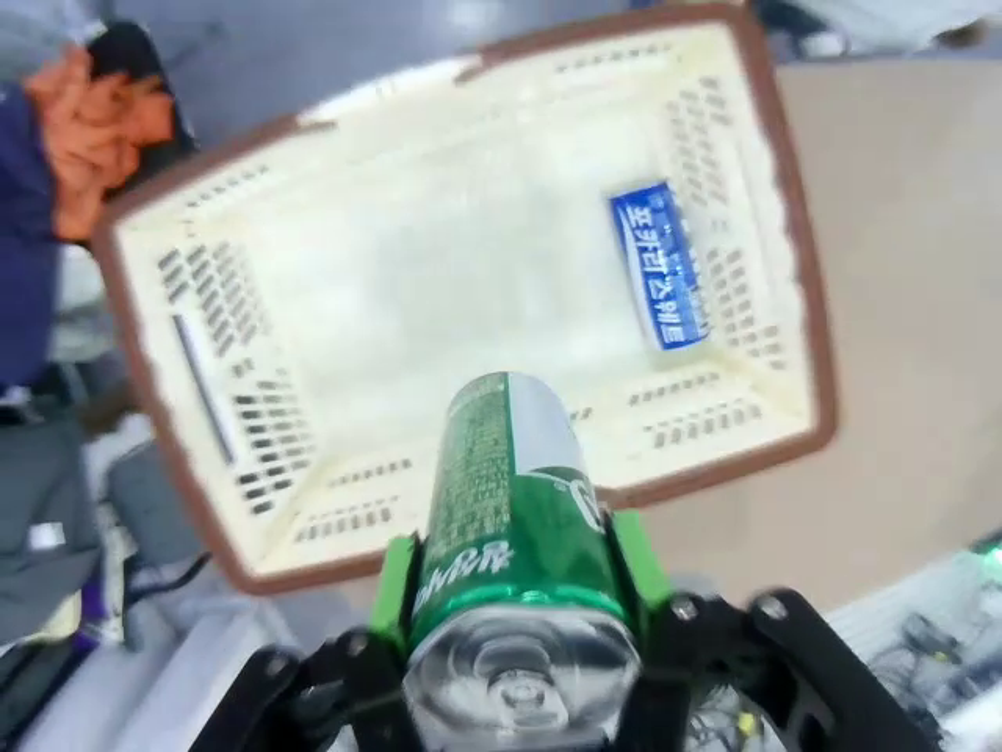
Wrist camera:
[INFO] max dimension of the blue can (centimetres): 12.9
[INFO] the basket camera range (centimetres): 34.9
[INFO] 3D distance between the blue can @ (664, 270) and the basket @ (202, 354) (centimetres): 34.1
